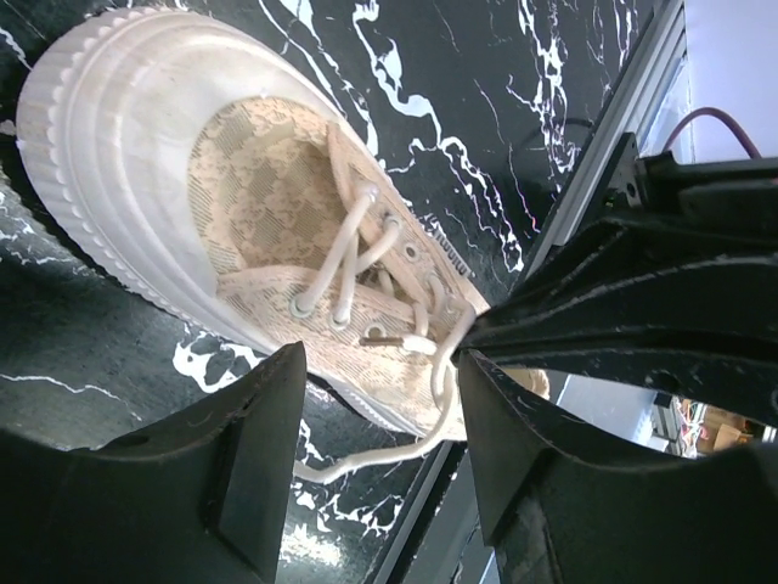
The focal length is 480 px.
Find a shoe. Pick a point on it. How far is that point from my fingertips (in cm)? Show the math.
Where the fingertips would meet: at (384, 358), depth ≈ 14.9 cm
Shoe: at (182, 152), depth ≈ 12.7 cm
Ahead = object depth − fingertip depth = 12.7 − 14.9 = -2.2 cm
Right of the fingertips ≈ -5.4 cm
Down from the fingertips ≈ -5.8 cm
Straight-line distance = √(ahead² + right² + down²) = √((-2.2)² + (-5.4)² + (-5.8)²) = 8.2 cm
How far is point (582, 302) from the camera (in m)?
0.151
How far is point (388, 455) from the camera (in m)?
0.179
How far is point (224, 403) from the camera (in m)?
0.093
